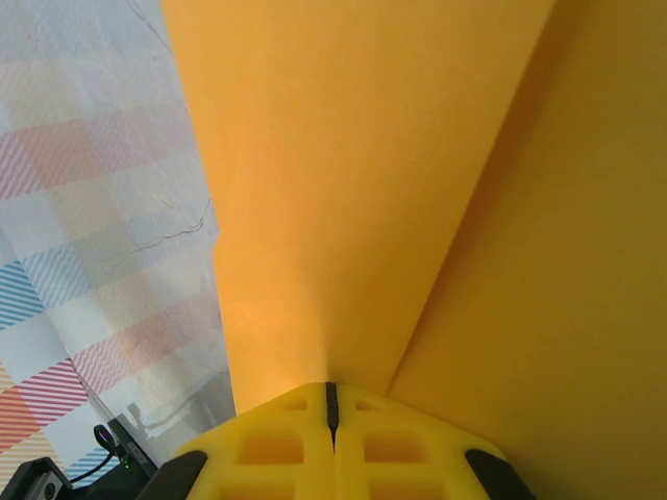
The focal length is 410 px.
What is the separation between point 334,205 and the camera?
69 millimetres

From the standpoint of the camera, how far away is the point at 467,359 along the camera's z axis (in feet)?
0.205

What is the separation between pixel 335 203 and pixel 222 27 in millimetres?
37

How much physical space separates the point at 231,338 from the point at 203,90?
0.066 meters

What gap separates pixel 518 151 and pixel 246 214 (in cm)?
5.8

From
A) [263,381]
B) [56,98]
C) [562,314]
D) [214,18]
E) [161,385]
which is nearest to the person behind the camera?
[562,314]

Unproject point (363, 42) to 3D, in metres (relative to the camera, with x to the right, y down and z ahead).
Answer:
(0.004, -0.027, 0.053)

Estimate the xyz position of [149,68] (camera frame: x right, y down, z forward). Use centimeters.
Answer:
(-4.2, -4.3, 9.6)

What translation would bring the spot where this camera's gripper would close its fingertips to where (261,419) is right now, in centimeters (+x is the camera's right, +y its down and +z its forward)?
(-1.4, -0.5, -2.0)

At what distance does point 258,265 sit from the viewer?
3.54 inches

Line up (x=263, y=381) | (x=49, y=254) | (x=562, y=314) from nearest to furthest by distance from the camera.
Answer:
(x=562, y=314) → (x=263, y=381) → (x=49, y=254)

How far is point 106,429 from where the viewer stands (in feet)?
1.638

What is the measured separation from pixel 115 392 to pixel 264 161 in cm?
40.7

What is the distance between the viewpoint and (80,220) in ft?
0.676

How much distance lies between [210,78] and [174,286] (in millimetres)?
87

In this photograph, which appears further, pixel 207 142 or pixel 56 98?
pixel 56 98

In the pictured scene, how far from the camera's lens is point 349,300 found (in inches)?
2.92

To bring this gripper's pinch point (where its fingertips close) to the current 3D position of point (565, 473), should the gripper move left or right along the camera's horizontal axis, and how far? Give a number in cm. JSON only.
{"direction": "right", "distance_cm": 3.2}

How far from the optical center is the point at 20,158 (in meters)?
0.256

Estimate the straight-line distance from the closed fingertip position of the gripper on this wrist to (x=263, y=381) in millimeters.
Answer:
27

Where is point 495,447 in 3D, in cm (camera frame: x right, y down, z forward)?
(2.6, 3.1, 6.4)

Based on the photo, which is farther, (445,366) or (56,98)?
(56,98)

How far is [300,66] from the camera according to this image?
0.062 meters

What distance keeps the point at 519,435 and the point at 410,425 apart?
0.69 inches

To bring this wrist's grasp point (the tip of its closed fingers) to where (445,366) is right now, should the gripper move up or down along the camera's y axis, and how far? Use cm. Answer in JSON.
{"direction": "up", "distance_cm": 1.7}

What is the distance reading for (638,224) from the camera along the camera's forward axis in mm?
40

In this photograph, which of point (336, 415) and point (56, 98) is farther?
point (56, 98)
